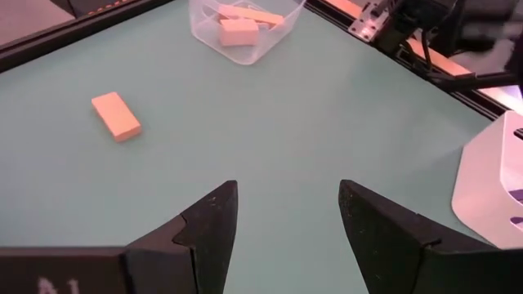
In the photo, the salmon pink block located at (122, 123) is found to the left of the gripper.
